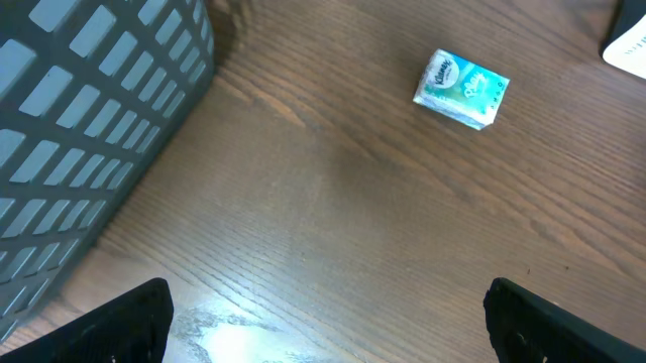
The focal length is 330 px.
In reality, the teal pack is 2.1 inches wide.
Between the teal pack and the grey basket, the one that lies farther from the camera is the teal pack.
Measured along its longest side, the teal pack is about 3.0 inches.
